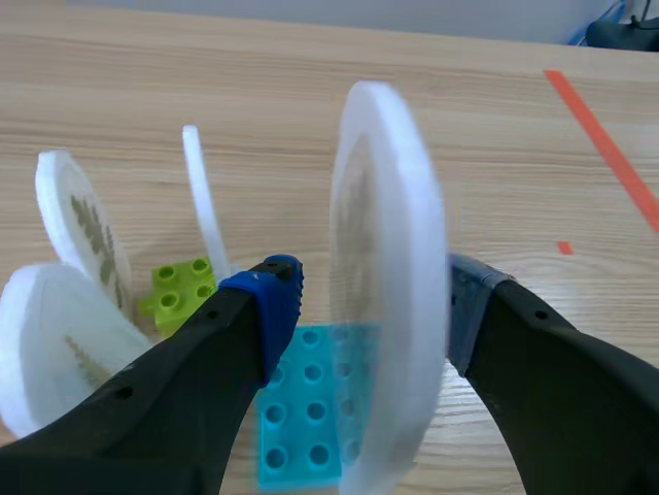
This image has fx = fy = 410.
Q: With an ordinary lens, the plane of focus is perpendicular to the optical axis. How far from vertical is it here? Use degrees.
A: 51
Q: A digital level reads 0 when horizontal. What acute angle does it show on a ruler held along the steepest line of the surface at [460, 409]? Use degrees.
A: 0
